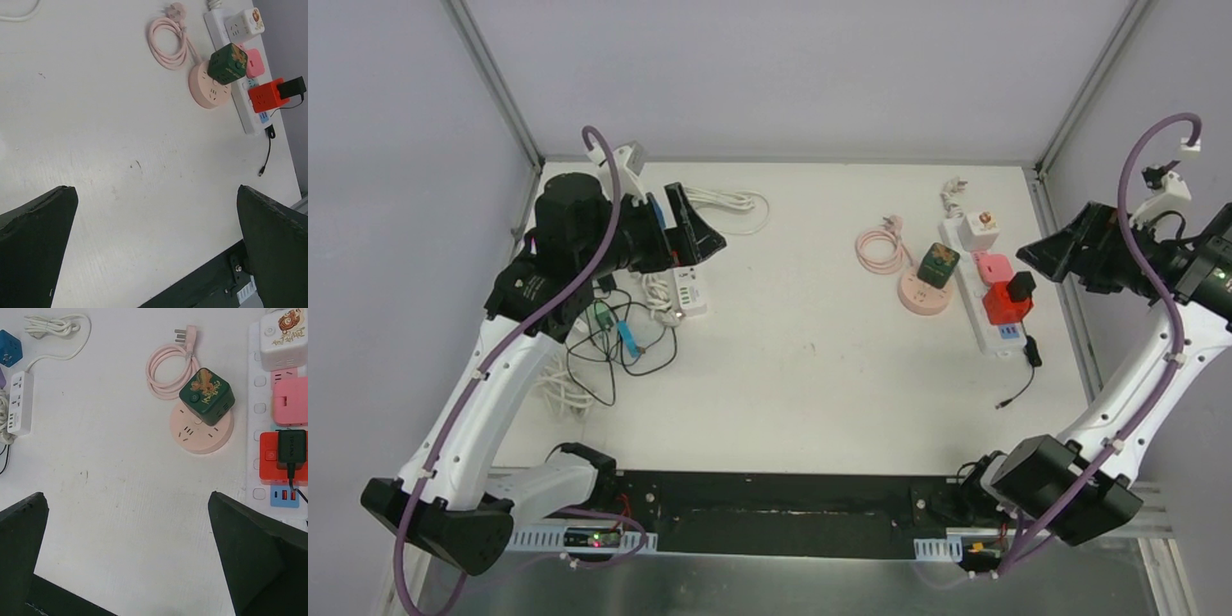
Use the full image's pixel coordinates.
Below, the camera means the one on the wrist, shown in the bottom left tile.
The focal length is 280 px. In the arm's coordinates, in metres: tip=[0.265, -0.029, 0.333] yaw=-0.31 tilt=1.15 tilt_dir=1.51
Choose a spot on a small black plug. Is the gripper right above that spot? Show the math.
Small black plug: at (293, 448)
Going straight down, the gripper lands at: (229, 513)
Offset right in the image ≈ 0.087 m
Offset up in the image ≈ 0.058 m
Image right, in the arm's axes = (cos(yaw), sin(yaw)) = (cos(-0.31), sin(-0.31)) = (0.952, -0.305)
Image up, in the arm's axes = (-sin(yaw), cos(yaw)) = (0.305, 0.952)
Move = offset right × image right + offset up × image up = 0.087 × (0.952, -0.305) + 0.058 × (0.305, 0.952) = (0.101, 0.029) m
Target = tip + move = (0.265, -0.029) + (0.101, 0.029) = (0.366, 0.000) m
Distance to move = √(0.101² + 0.029²) = 0.105 m
Lined up (within 0.02 m)? 0.105 ≥ 0.02, so no
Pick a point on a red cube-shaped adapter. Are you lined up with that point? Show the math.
Red cube-shaped adapter: at (269, 463)
Going straight down, the gripper lands at: (229, 513)
Offset right in the image ≈ 0.064 m
Offset up in the image ≈ 0.055 m
Image right, in the arm's axes = (cos(yaw), sin(yaw)) = (cos(-0.31), sin(-0.31)) = (0.952, -0.305)
Image up, in the arm's axes = (-sin(yaw), cos(yaw)) = (0.305, 0.952)
Move = offset right × image right + offset up × image up = 0.064 × (0.952, -0.305) + 0.055 × (0.305, 0.952) = (0.078, 0.033) m
Target = tip + move = (0.265, -0.029) + (0.078, 0.033) = (0.343, 0.004) m
Distance to move = √(0.078² + 0.033²) = 0.085 m
Lined up (within 0.02 m)? 0.085 ≥ 0.02, so no
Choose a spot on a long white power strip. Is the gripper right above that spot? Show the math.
Long white power strip: at (258, 381)
Going straight down, the gripper lands at: (229, 513)
Offset right in the image ≈ 0.059 m
Offset up in the image ≈ 0.189 m
Image right, in the arm's axes = (cos(yaw), sin(yaw)) = (cos(-0.31), sin(-0.31)) = (0.952, -0.305)
Image up, in the arm's axes = (-sin(yaw), cos(yaw)) = (0.305, 0.952)
Move = offset right × image right + offset up × image up = 0.059 × (0.952, -0.305) + 0.189 × (0.305, 0.952) = (0.114, 0.162) m
Target = tip + move = (0.265, -0.029) + (0.114, 0.162) = (0.379, 0.133) m
Distance to move = √(0.114² + 0.162²) = 0.198 m
Lined up (within 0.02 m)? 0.198 ≥ 0.02, so no
